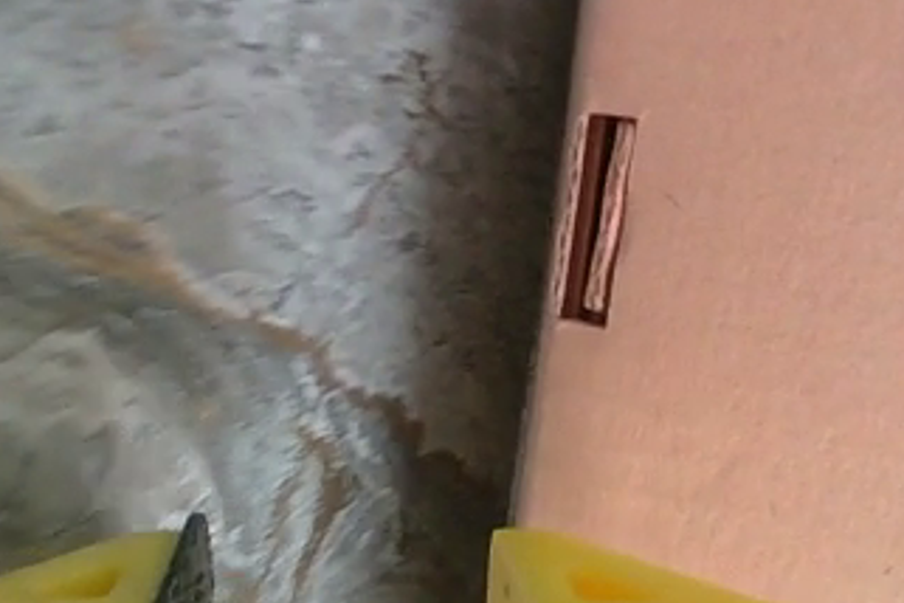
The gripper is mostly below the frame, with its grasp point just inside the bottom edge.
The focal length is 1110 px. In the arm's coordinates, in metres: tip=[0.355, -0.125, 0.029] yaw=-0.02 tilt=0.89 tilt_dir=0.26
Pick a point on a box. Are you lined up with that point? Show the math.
Box: at (877, 314)
Where the gripper would land if lowered vertically: (196, 517)
Gap right in the image ≈ 0.049 m
Gap up in the image ≈ 0.017 m
Image right, in the arm's axes = (cos(yaw), sin(yaw)) = (cos(-0.02), sin(-0.02)) = (1.000, -0.020)
Image up, in the arm's axes = (-sin(yaw), cos(yaw)) = (0.020, 1.000)
Move = gap right × image right + gap up × image up = 0.049 × (1.000, -0.020) + 0.017 × (0.020, 1.000) = (0.049, 0.016) m
New position = tip + move = (0.355, -0.125) + (0.049, 0.016) = (0.404, -0.109) m
Distance to move = √(0.049² + 0.016²) = 0.052 m
Lined up (within 0.02 m)? 0.052 ≥ 0.02, so no
